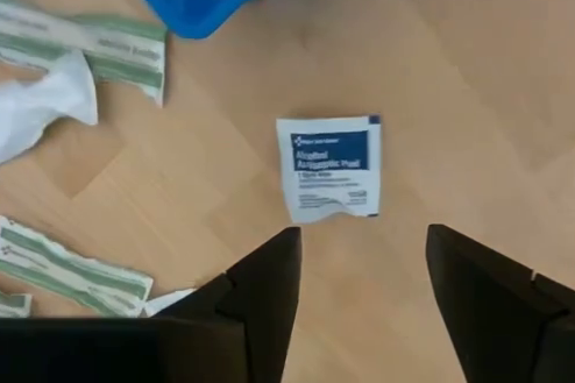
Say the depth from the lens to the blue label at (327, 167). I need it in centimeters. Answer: Looking through the camera, the blue label at (327, 167) is about 17.7 cm away.
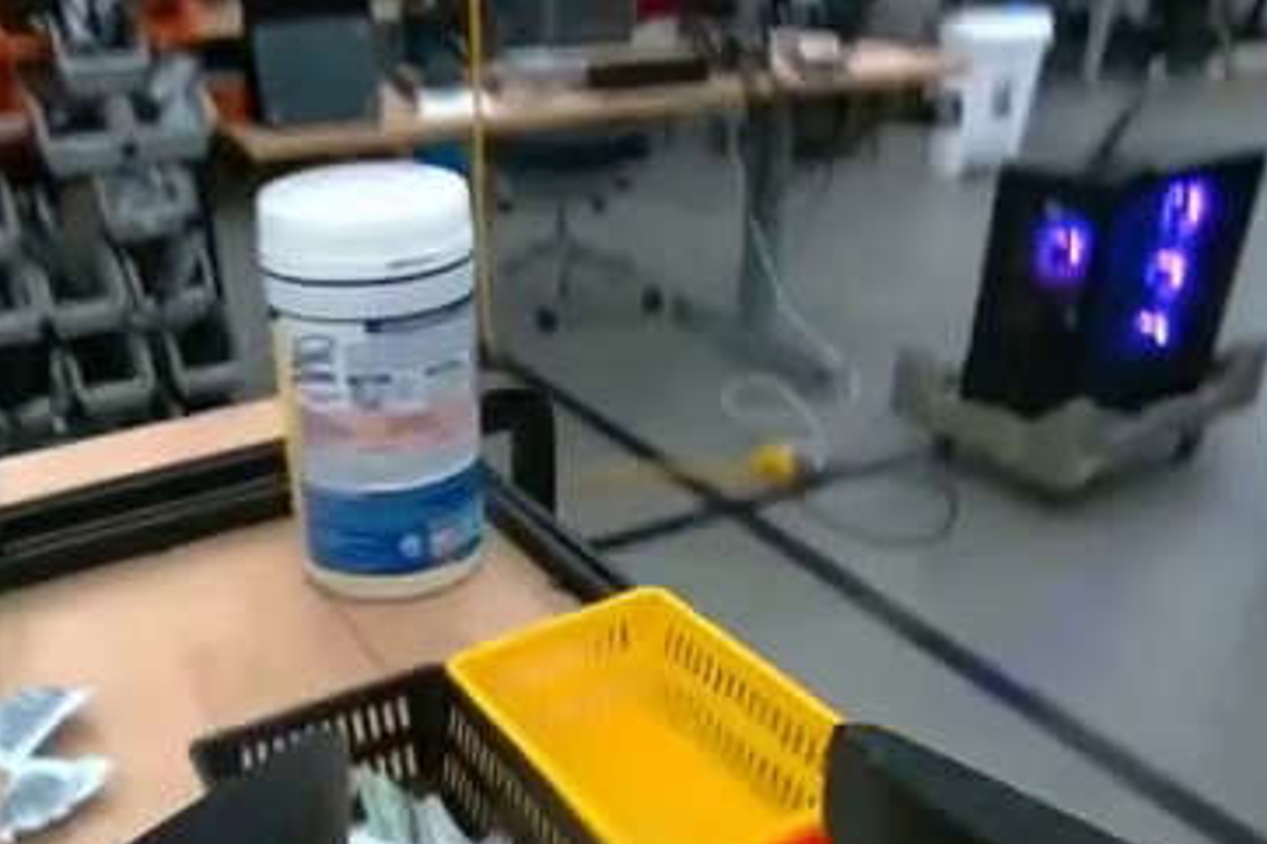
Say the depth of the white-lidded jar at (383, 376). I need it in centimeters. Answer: Looking through the camera, the white-lidded jar at (383, 376) is about 56.8 cm away.
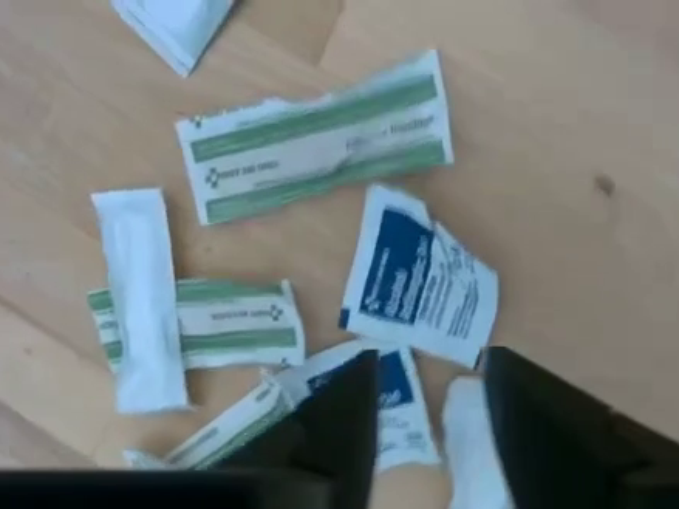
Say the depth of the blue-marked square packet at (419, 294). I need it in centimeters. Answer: Looking through the camera, the blue-marked square packet at (419, 294) is about 15.8 cm away.
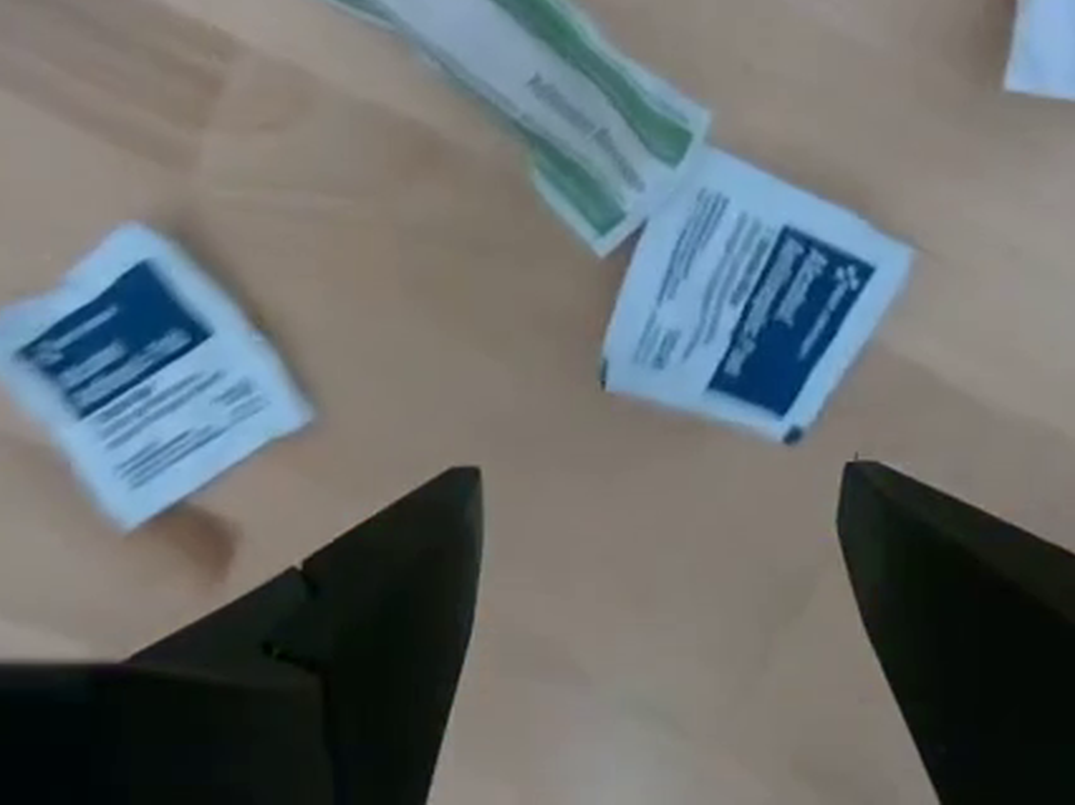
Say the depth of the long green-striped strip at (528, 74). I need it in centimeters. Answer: Looking through the camera, the long green-striped strip at (528, 74) is about 13.6 cm away.
